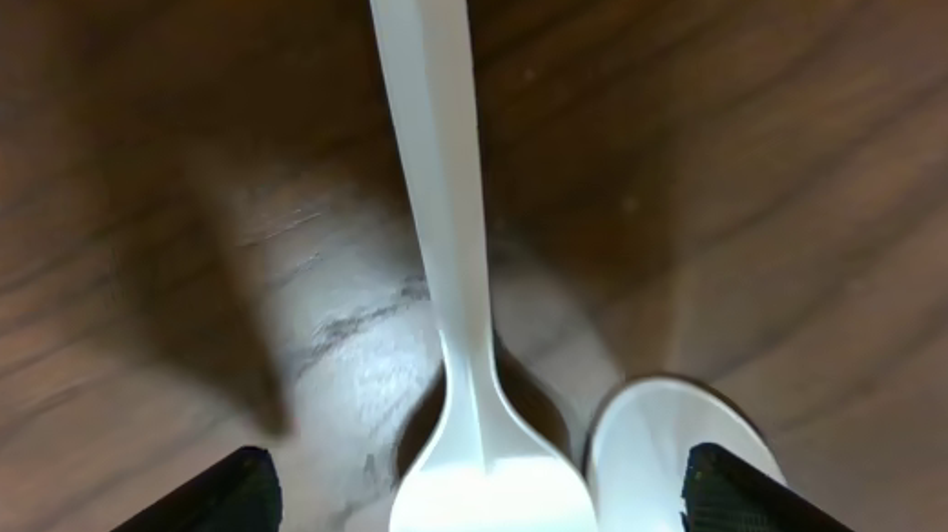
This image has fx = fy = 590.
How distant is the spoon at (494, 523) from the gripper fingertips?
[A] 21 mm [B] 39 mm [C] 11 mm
A
